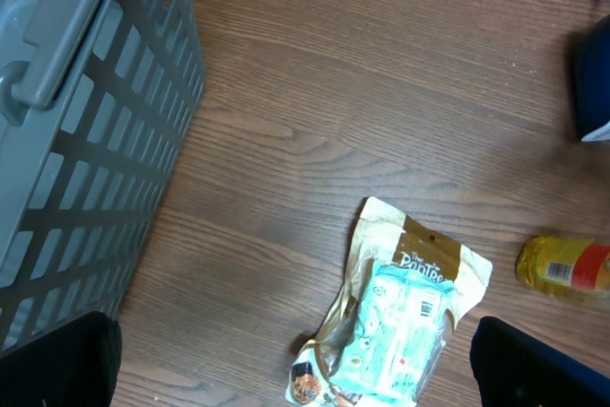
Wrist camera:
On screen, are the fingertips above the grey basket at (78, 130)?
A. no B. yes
A

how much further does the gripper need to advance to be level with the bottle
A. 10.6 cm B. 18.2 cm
B

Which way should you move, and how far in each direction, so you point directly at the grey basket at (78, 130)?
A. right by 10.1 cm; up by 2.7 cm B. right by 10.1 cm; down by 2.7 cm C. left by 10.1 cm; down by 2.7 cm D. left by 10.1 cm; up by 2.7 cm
D

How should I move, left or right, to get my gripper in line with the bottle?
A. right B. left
A

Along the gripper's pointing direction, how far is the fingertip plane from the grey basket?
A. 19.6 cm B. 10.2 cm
B

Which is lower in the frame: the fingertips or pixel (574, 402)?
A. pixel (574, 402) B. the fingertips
A

